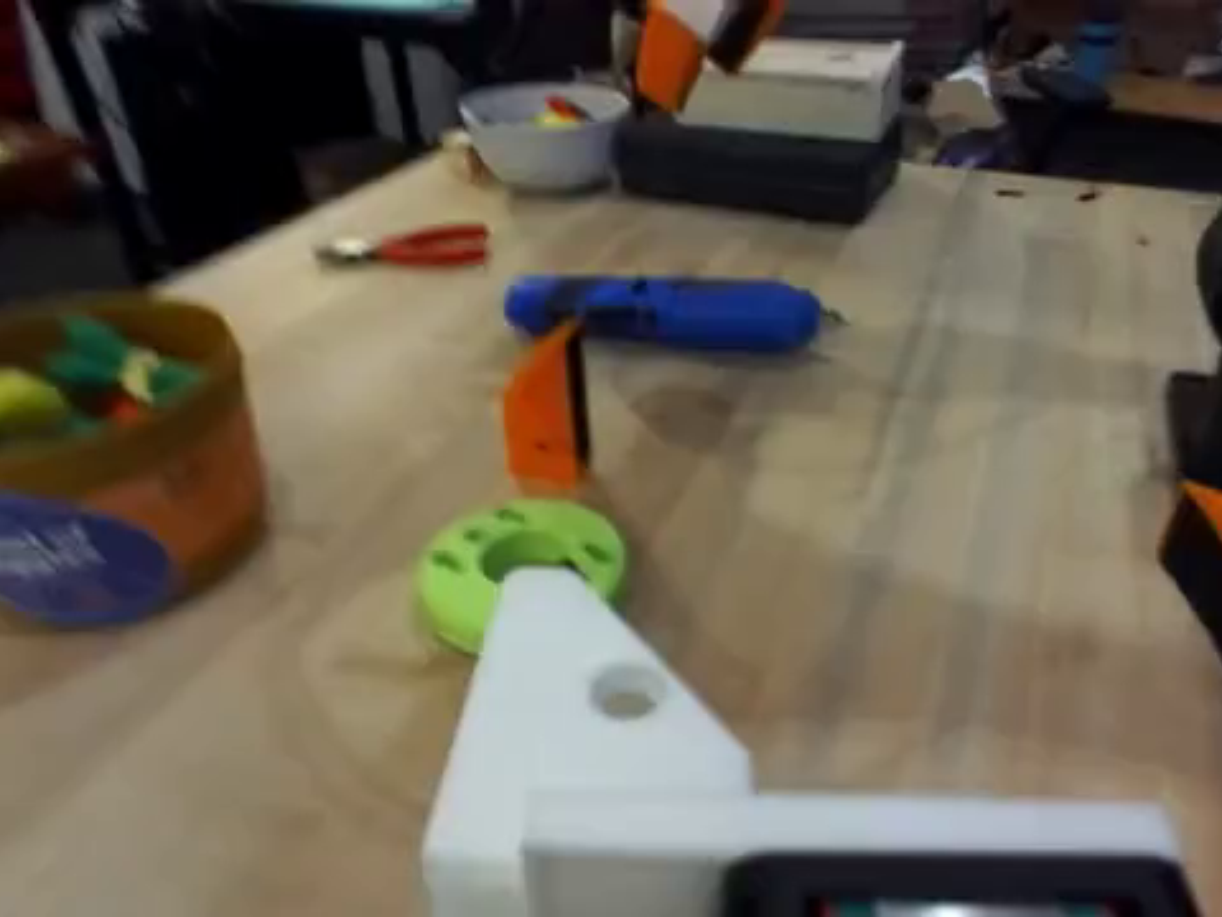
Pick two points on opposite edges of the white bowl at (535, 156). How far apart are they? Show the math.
Real size ≈ 12.1 cm
Edge pixels: (472, 136), (612, 136)
Size in pixels = 612 - 472 = 140 px
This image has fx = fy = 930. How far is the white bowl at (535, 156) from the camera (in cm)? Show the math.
Depth = focal length * real size / size in pixels = 930 * 12.1 / 140 = 80.4 cm
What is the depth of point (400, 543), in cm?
44.0
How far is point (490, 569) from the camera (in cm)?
40.7
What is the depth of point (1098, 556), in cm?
44.2
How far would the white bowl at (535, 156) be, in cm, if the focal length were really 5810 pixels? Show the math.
Depth = focal length * real size / size in pixels = 5810 * 12.1 / 140 = 502.1 cm
